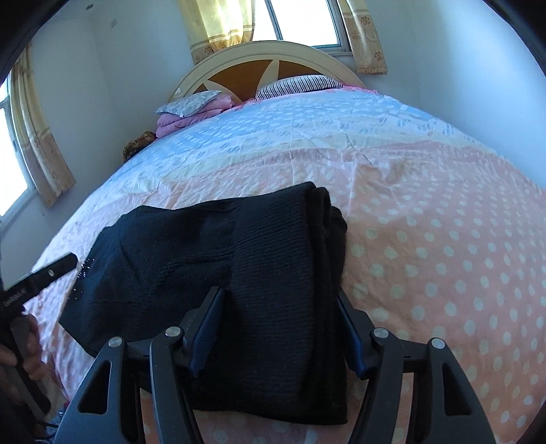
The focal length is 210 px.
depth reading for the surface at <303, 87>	113.2 cm
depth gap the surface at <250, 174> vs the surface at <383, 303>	18.8 cm
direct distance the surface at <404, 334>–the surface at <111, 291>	20.3 cm
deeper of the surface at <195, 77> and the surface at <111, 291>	The surface at <195, 77>
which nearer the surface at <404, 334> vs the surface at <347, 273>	The surface at <404, 334>
